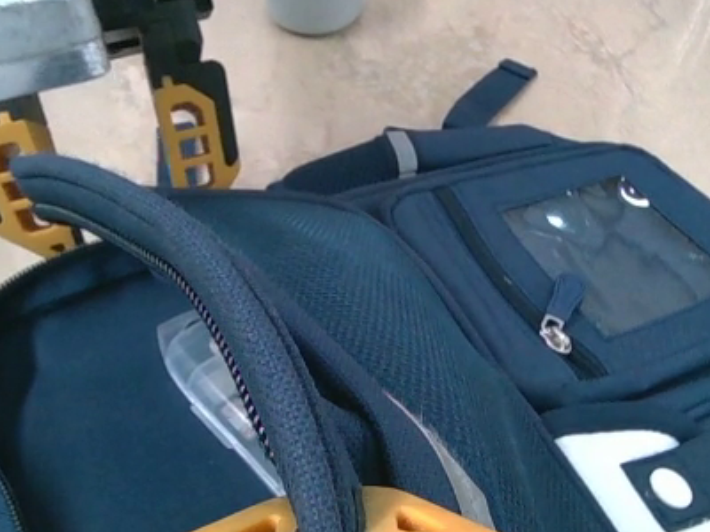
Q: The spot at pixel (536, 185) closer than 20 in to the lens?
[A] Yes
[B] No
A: A
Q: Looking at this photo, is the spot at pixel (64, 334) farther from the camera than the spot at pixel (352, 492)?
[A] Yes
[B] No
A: A
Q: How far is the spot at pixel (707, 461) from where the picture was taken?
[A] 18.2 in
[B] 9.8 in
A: B
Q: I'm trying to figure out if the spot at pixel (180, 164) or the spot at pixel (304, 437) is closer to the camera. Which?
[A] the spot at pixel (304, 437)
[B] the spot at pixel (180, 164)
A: A
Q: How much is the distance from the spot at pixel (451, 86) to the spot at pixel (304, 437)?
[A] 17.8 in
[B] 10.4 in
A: A
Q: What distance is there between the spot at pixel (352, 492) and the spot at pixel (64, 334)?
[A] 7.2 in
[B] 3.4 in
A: A
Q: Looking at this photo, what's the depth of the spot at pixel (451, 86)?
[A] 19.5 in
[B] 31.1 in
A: A
